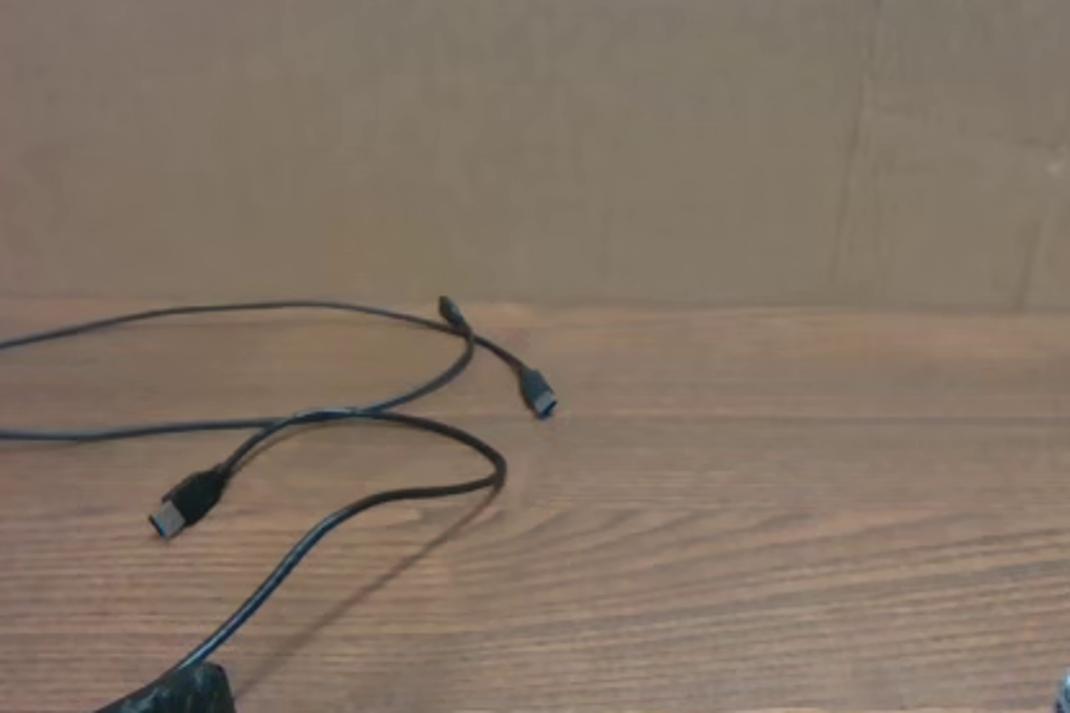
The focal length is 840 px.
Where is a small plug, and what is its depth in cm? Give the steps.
Pixel: (194, 498)
Opposite edges: (154, 530), (227, 472)
Size in the image = √((227 − 154)² + (530 − 472)²) = 93 px
Real size ≈ 4.3 cm
Distance from the camera = focal length × real size / size in the image = 840 × 4.3 / 93 = 38.8 cm
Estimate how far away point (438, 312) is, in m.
0.595
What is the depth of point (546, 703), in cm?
30.1
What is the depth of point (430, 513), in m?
0.396
